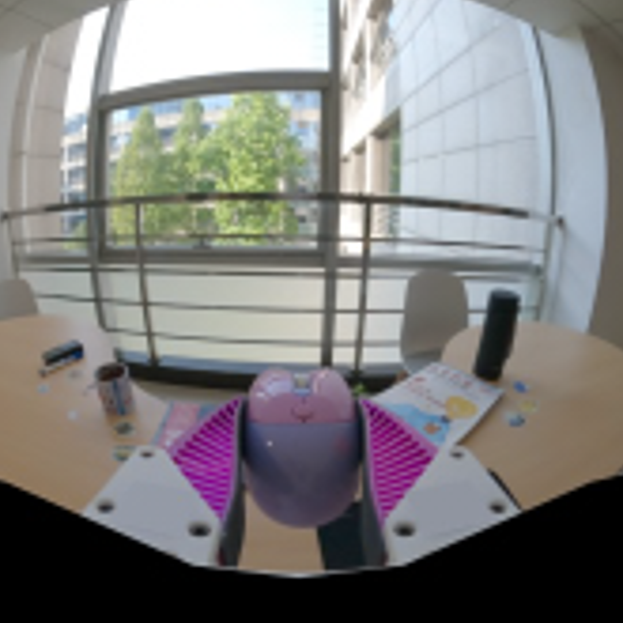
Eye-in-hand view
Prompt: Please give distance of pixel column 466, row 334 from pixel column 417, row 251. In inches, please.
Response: 40.6 inches

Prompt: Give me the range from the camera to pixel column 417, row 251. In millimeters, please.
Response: 1898 millimeters

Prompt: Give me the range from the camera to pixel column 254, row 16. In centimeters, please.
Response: 133.2 centimeters

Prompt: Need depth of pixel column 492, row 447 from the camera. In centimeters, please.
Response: 49.8 centimeters

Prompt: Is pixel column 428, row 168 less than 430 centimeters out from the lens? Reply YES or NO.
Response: YES

